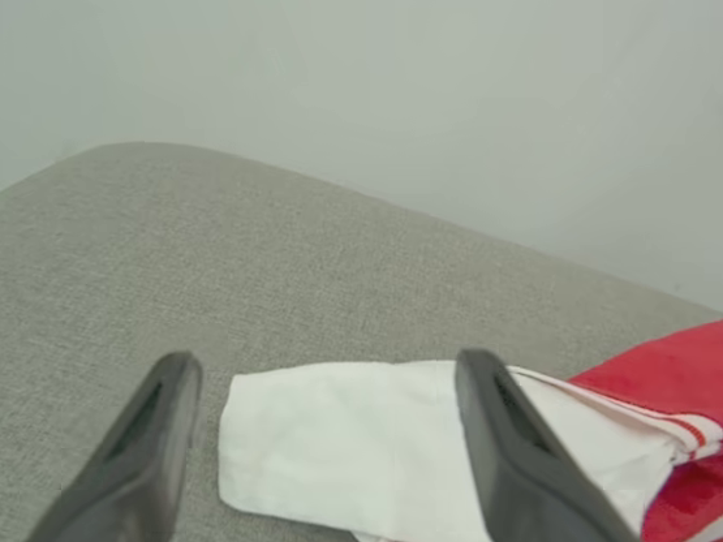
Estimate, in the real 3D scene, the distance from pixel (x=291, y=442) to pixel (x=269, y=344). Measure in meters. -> Measured in 3D, the distance from pixel (x=291, y=442) to pixel (x=269, y=344) is 0.072m.
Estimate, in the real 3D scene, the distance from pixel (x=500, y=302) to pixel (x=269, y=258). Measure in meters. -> Measured in 3D, the distance from pixel (x=500, y=302) to pixel (x=269, y=258) is 0.117m.
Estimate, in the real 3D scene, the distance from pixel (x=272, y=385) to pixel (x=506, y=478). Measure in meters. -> Measured in 3D, the distance from pixel (x=272, y=385) to pixel (x=506, y=478) is 0.124m.
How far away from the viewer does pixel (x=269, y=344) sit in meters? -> The scene depth at pixel (x=269, y=344) is 0.256m.
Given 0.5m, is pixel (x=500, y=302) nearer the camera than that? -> yes
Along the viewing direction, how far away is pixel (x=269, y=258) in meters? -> The range from the camera to pixel (x=269, y=258) is 0.312m.
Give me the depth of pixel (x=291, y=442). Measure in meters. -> In this image, the depth of pixel (x=291, y=442) is roughly 0.189m.
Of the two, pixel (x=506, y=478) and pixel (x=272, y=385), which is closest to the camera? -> Checking pixel (x=506, y=478) against pixel (x=272, y=385), the one with less depth is pixel (x=506, y=478).
